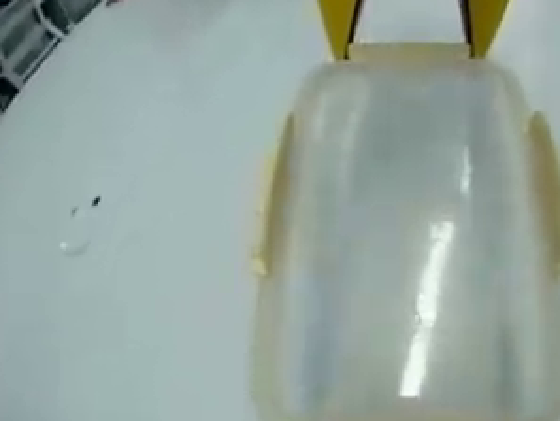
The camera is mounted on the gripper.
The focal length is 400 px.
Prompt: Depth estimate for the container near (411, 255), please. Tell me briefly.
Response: 7.0 inches, roughly.

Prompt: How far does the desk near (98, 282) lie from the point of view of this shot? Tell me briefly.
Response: Estimated at 12.1 inches.

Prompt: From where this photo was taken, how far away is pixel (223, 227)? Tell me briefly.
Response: Estimated at 11.3 inches.

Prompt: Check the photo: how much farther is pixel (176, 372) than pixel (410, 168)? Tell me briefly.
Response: by 1.8 inches

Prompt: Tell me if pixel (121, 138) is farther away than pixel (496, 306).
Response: Yes

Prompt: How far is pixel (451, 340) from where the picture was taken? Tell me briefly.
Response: Maybe 6.1 inches.

